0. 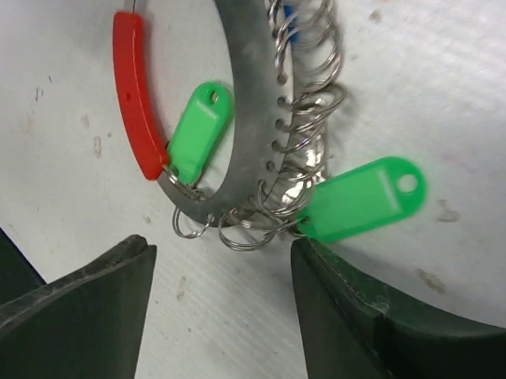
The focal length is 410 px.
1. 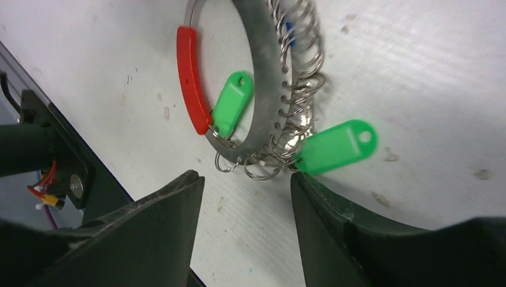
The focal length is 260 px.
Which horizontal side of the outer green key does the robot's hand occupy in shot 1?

left

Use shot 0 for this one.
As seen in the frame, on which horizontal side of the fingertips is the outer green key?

right

